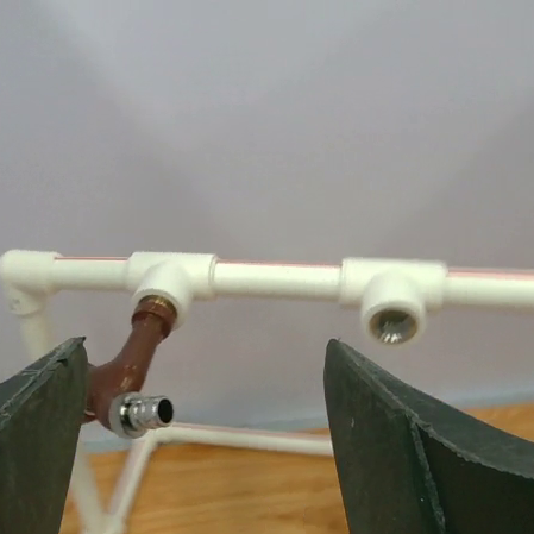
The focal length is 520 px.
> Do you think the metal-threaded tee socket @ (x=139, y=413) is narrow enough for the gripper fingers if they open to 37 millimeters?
Yes
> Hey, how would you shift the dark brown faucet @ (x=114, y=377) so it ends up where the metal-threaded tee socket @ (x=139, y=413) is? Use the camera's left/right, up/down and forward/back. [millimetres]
Right by 18 millimeters; down by 12 millimeters; back by 32 millimeters
